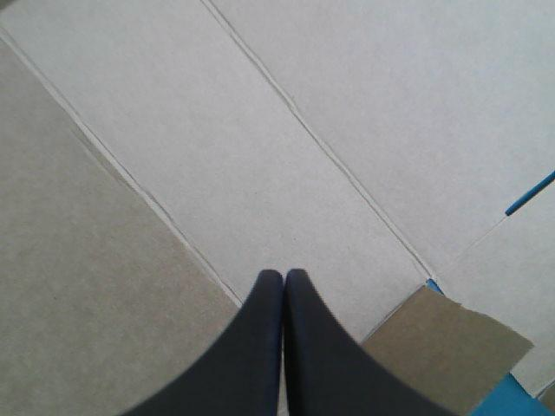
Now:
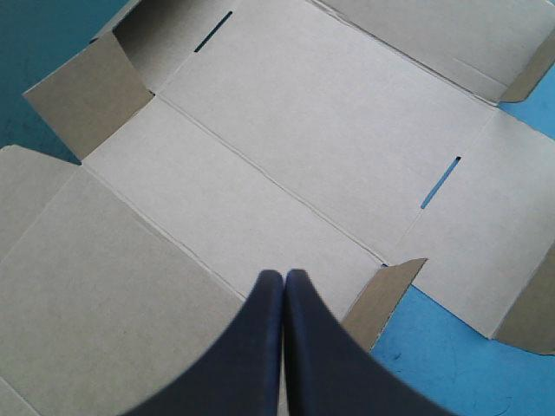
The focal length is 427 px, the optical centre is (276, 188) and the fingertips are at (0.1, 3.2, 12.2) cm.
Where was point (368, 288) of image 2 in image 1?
[400, 309]
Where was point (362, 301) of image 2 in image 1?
[390, 324]
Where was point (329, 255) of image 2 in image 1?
[361, 252]
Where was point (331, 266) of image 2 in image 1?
[359, 269]
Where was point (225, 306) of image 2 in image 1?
[203, 298]
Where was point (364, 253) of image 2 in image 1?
[409, 259]
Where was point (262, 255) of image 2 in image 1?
[266, 235]
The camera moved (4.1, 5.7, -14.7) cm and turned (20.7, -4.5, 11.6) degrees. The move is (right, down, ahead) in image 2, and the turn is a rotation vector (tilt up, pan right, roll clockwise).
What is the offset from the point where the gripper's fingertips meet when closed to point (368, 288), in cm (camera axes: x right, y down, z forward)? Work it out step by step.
In image 1: (400, 309)
Lens distortion: small
Without the rotation = (400, 309) rotated by (-20.7, 4.5, -11.6) degrees = (509, 470)
Disparity in y = 470 - 288 = 182 px
Pixels from centre = 470 - 188 = 282 px
Depth = (focal length × move down - pixels from centre × move ahead) / disparity = (427 × 5.7 - 282 × (-14.7)) / 182 = (2433.9 - (-4145.4)) / 182 = 6579.3 / 182 = 36.1 cm
Right of the camera = (x - centre x) × depth / focal length = (368 - 276) × 36.1 / 427 = 7.8 cm
Down from the camera = (y - centre y) × depth / focal length = (288 - 188) × 36.1 / 427 = 8.5 cm
From the fingertips = (right, down, depth) - fingertips = (7.8, 8.5, 36.1) - (0.1, 3.2, 12.2) = (7.7, 5.3, 23.9) cm
Would the fingertips close on that exact spot? no
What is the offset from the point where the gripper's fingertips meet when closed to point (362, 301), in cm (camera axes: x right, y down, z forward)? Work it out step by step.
In image 1: (390, 324)
Lens distortion: small
Without the rotation = (390, 324) rotated by (-20.7, 4.5, -11.6) degrees = (504, 494)
Disparity in y = 494 - 301 = 193 px
Pixels from centre = 494 - 188 = 306 px
Depth = (focal length × move down - pixels from centre × move ahead) / disparity = (427 × 5.7 - 306 × (-14.7)) / 193 = (2433.9 - (-4498.2)) / 193 = 6932.1 / 193 = 35.9 cm
Right of the camera = (x - centre x) × depth / focal length = (362 - 276) × 35.9 / 427 = 7.2 cm
Down from the camera = (y - centre y) × depth / focal length = (301 - 188) × 35.9 / 427 = 9.5 cm
From the fingertips = (right, down, depth) - fingertips = (7.2, 9.5, 35.9) - (0.1, 3.2, 12.2) = (7.1, 6.3, 23.7) cm
Would the fingertips close on that exact spot? no
